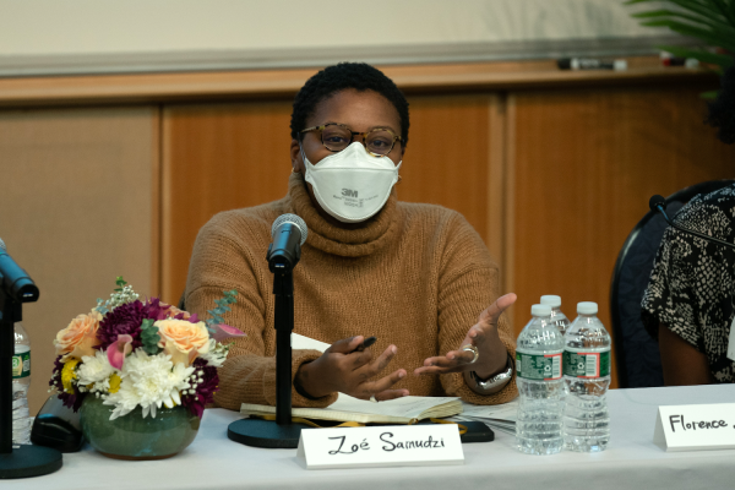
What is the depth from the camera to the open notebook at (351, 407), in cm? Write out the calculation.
Edges: (241, 404), (461, 411)
Real span across the line of sight ≈ 31.3 cm
Span in the image = √((461 - 241)² + (411 - 404)²) = 220 px
Focal length ≈ 3940 px
Distance = focal length × real span / span in the image = 3940 × 31.3 / 220 = 560.6 cm
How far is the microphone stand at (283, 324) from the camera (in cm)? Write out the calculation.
Edges: (297, 257), (248, 445)
Real span across the line of sight ≈ 27.1 cm
Span in the image = √((297 - 248)² + (445 - 257)²) = 194 px
Distance = focal length × real span / span in the image = 3940 × 27.1 / 194 = 550.4 cm
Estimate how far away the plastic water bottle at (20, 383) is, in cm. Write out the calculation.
Edges: (21, 323), (21, 444)
Real span across the line of sight ≈ 16.8 cm
Span in the image = 444 - 323 = 121 px
Distance = focal length × real span / span in the image = 3940 × 16.8 / 121 = 547.0 cm
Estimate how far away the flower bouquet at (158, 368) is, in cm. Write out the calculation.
Edges: (56, 335), (243, 335)
Real span across the line of sight ≈ 25.5 cm
Span in the image = 243 - 56 = 187 px
Distance = focal length × real span / span in the image = 3940 × 25.5 / 187 = 537.3 cm
